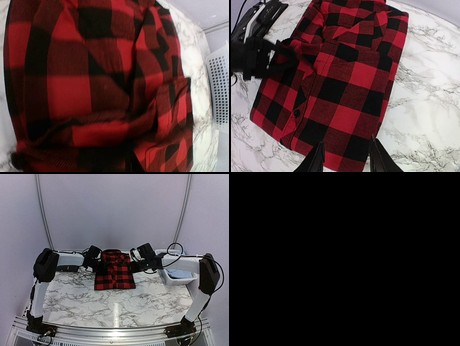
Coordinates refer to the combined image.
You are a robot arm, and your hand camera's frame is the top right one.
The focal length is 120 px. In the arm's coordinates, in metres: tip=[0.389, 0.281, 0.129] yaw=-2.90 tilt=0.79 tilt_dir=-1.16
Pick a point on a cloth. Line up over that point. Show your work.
Cloth: pixel (349, 79)
Going straight down, the gripper lands at: (353, 137)
Gap right in the image ≈ -0.004 m
Gap up in the image ≈ 0.096 m
Image right, in the arm's axes = (cos(yaw), sin(yaw)) = (cos(-2.90), sin(-2.90)) = (-0.971, -0.239)
Image up, in the arm's axes = (-sin(yaw), cos(yaw)) = (0.239, -0.971)
Move = gap right * image right + gap up * image up = -0.004 * (-0.971, -0.239) + 0.096 * (0.239, -0.971) = (0.027, -0.092) m
Goal = tip + move = (0.389, 0.281) + (0.027, -0.092) = (0.416, 0.189) m
Length of the move = sqrt(0.027^2 + (-0.092)^2) = 0.096 m
Lined up to begin with (within 0.02 m)? 0.096 >= 0.02, so no
